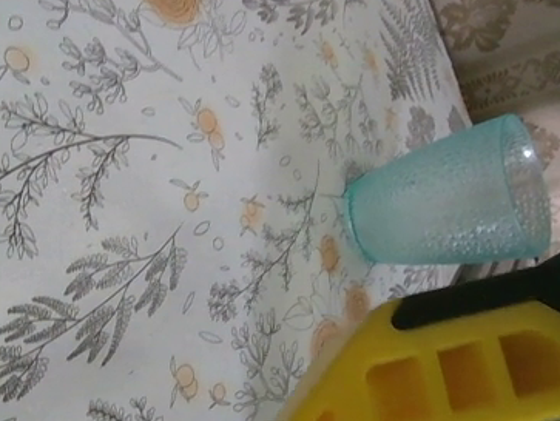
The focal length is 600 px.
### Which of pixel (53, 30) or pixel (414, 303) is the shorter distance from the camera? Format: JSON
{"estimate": "pixel (414, 303)"}

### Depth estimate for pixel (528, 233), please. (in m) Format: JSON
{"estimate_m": 0.300}

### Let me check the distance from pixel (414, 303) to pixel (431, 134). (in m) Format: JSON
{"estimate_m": 0.407}

